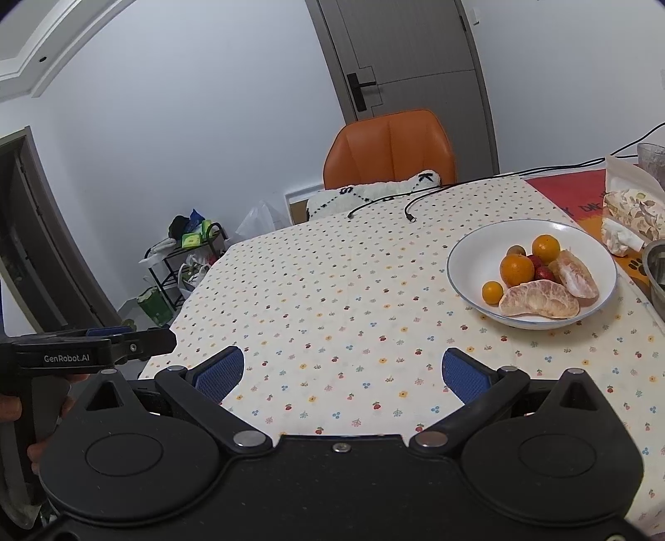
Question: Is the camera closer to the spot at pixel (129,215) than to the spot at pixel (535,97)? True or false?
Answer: False.

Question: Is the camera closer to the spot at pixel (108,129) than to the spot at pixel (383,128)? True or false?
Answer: False.

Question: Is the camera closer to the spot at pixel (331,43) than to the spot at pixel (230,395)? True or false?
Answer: False.

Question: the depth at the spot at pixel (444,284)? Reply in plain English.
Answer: Close to 14.9 inches.

